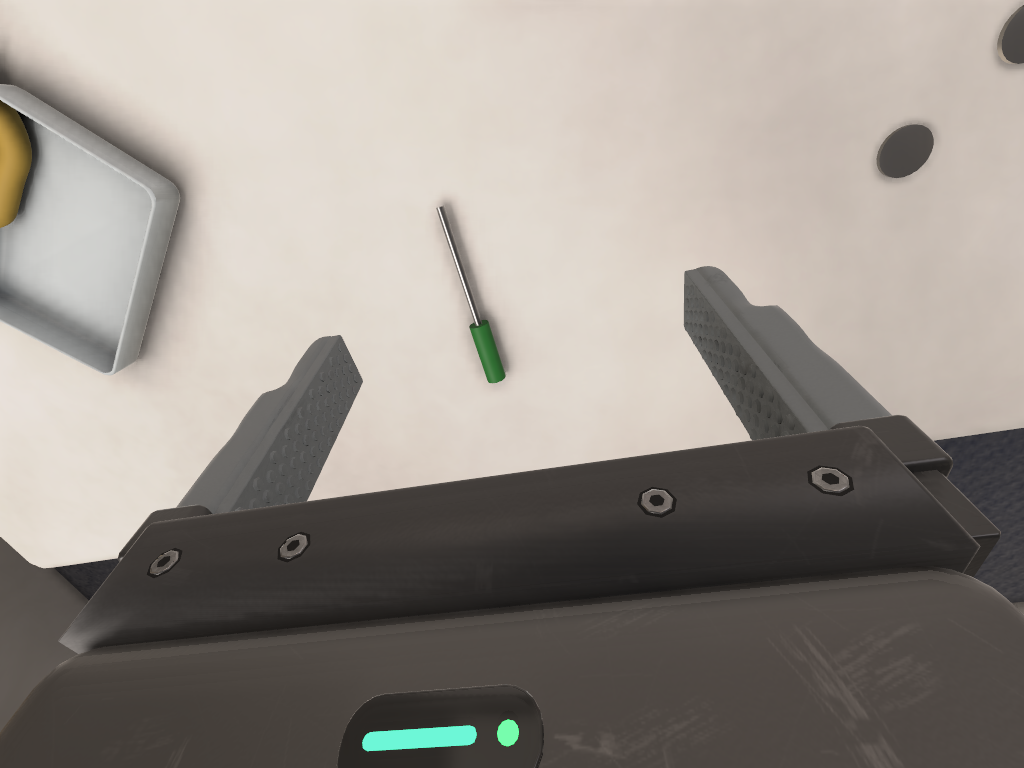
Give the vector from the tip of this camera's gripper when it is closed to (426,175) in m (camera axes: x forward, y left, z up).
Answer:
(0.166, 0.059, 0.127)

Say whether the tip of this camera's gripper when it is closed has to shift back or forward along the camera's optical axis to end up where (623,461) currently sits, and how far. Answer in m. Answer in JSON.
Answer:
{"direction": "back", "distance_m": 0.086}

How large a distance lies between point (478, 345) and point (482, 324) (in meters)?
0.017

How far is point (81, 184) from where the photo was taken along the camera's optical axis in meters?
0.336

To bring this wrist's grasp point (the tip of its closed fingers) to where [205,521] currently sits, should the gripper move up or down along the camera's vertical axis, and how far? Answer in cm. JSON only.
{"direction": "down", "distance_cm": 4.0}

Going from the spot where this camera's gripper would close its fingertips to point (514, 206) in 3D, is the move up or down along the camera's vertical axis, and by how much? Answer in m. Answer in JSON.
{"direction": "up", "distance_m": 0.107}

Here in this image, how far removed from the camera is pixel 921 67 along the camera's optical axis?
0.881 feet

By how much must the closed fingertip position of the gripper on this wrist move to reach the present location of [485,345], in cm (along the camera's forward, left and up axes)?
(21.0, 2.0, 1.3)

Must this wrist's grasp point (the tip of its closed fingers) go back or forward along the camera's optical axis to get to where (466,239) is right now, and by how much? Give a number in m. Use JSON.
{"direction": "forward", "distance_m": 0.186}

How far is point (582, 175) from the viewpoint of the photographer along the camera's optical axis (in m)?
0.310

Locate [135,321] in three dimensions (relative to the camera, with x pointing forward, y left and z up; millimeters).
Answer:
(372, 305, 51)

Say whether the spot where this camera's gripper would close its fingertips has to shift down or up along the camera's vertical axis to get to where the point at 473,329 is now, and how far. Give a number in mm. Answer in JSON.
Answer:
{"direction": "up", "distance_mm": 24}

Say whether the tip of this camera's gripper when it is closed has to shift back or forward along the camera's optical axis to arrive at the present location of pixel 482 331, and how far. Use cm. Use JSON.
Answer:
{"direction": "forward", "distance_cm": 20.4}

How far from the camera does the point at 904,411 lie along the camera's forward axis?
0.379 m

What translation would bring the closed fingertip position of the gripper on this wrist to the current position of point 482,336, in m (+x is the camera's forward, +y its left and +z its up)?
(0.206, 0.023, 0.019)

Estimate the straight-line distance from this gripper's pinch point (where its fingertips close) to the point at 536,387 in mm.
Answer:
245

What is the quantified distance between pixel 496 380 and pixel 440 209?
0.448 feet

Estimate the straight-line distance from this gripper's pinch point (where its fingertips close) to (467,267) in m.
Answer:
0.211

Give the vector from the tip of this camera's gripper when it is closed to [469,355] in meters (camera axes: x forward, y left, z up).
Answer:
(0.233, 0.035, 0.006)

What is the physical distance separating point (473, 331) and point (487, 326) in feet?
0.038
